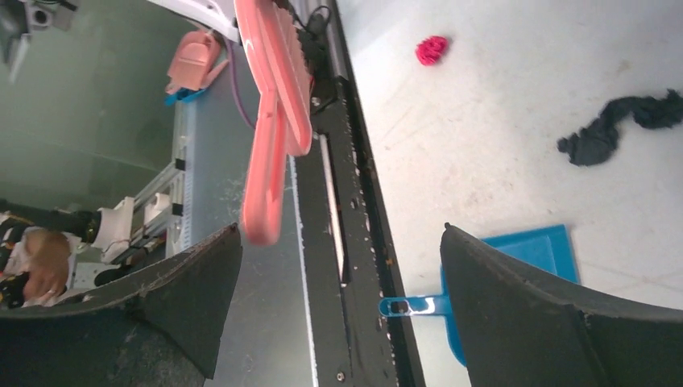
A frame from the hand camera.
Query: From where this photo was taken, how far away is the point at (159,118)? Report lengths in cm. A rough figure will do.
Result: 148 centimetres.
Query: How much more distant from the viewpoint is the point at (78,117) than the point at (126,305)? Report lengths in cm. A rough figure will do.
Result: 126 centimetres.
Query: If you stretched a string from the point at (159,118) straight to the point at (86,71), how long would it be? Report lengths in cm. A rough figure will do.
Result: 29 centimetres.
